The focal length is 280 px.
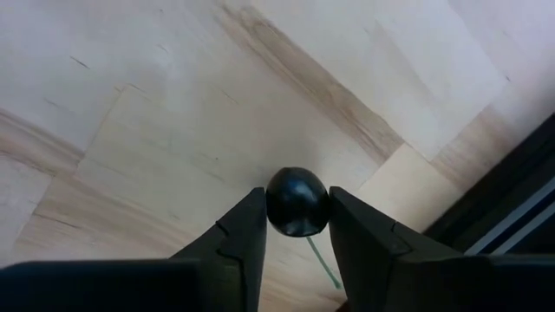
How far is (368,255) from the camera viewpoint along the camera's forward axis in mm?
70

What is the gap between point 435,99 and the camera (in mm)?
114

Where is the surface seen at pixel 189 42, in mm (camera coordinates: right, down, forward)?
(-28, -37, 92)

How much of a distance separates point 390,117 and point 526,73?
6.0 centimetres

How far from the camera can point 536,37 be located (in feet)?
0.358

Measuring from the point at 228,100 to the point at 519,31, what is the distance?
0.375 ft

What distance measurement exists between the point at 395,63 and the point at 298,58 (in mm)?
37

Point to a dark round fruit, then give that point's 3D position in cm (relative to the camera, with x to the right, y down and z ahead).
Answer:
(296, 201), at (0.7, 1.6, 10.0)

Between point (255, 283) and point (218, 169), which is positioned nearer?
point (255, 283)

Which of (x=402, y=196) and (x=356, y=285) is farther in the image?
(x=402, y=196)

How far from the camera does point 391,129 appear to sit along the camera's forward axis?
11.7 cm

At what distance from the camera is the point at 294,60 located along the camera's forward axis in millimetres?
99

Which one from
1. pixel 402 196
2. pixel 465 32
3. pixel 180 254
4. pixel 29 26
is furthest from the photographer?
pixel 402 196

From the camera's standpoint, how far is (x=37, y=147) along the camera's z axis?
0.098m

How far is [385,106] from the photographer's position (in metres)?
0.112

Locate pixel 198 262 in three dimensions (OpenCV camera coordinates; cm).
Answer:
(-1.0, 1.4, 3.6)

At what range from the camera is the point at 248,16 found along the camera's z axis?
91mm

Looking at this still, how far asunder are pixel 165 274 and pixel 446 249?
5.8 cm
